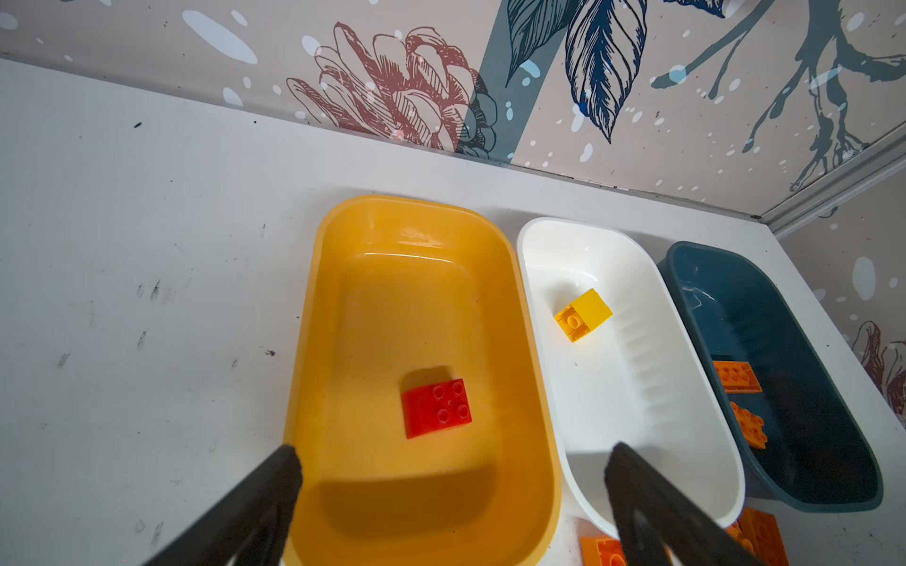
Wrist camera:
Tell me how much farther the gripper must advance to line up with the yellow brick at pixel column 583, row 313.
A) 19.9 cm B) 10.6 cm
-> A
hand lined up w/ the yellow-orange tray at pixel column 343, row 254 to within 4.5 cm?
A) No B) Yes
-> A
How far would the fingers have to move in a straight line to touch the red brick at pixel column 437, row 407?
A) 47.7 cm B) 15.0 cm C) 26.7 cm D) 8.4 cm
-> B
How far ahead, along the approach direction, is the yellow-orange tray at pixel column 343, row 254 from the gripper fingers?
A) 170.2 cm B) 40.5 cm C) 83.0 cm D) 19.7 cm
-> D
what sideways move puts the gripper in line with the yellow brick at pixel column 583, row 313?
A) right 13.0 cm B) left 13.0 cm
-> A
